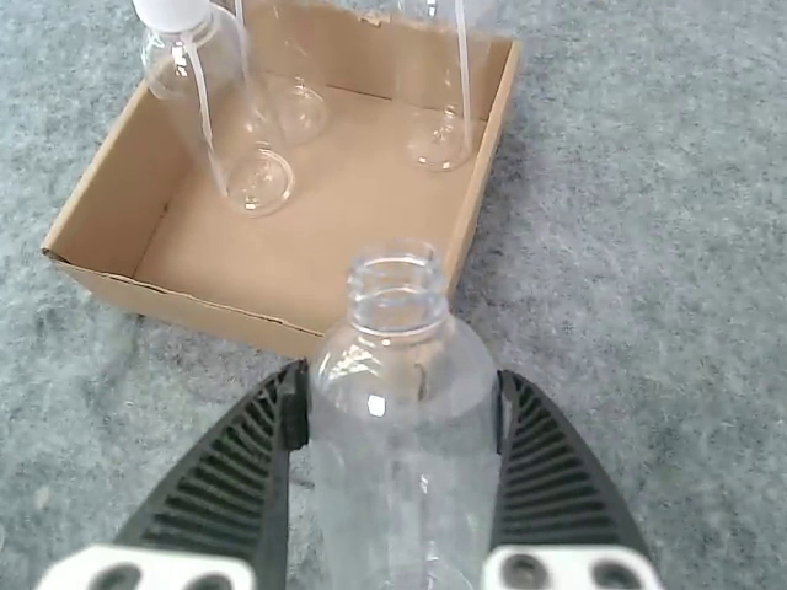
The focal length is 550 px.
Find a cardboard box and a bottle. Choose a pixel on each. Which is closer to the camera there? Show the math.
Cardboard box: pixel (143, 232), depth ≈ 26.2 cm
Bottle: pixel (402, 377), depth ≈ 12.8 cm
Depths: 12.8 < 26.2
Closer to the camera: bottle
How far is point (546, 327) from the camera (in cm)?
24.8
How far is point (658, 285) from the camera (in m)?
0.255
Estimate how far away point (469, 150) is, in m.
0.289
